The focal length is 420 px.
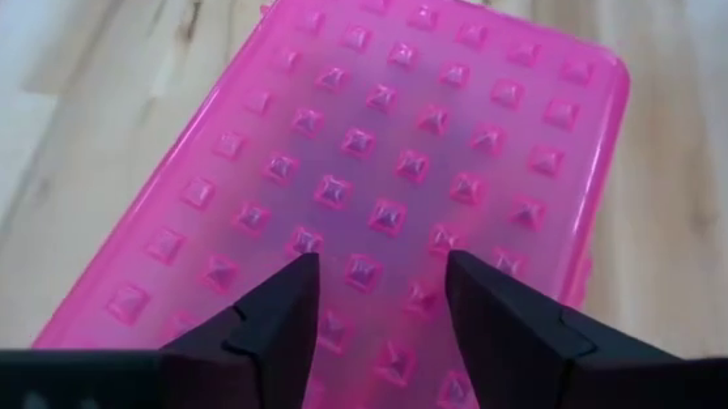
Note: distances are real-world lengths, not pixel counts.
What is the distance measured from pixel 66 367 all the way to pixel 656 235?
184 mm

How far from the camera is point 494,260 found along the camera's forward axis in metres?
0.115

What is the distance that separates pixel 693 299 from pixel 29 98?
0.274 meters

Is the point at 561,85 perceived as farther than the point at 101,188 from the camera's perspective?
No

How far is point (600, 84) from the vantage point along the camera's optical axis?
13.3cm

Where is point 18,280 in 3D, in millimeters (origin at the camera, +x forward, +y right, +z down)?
(153, -130, 29)

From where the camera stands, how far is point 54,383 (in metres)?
0.034

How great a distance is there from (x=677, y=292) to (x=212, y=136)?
6.63 inches

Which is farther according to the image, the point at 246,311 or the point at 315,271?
the point at 315,271

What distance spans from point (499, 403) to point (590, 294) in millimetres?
93

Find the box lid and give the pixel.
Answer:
(378, 224)

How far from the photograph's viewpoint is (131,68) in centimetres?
17.9

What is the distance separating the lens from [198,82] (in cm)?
17.8

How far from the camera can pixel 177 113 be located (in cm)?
17.3

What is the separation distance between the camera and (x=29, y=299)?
5.94 inches

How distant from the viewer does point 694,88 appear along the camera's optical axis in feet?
0.587

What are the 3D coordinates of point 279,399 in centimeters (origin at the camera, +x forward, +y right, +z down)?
(6.8, -1.4, 3.2)

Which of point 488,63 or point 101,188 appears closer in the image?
point 488,63
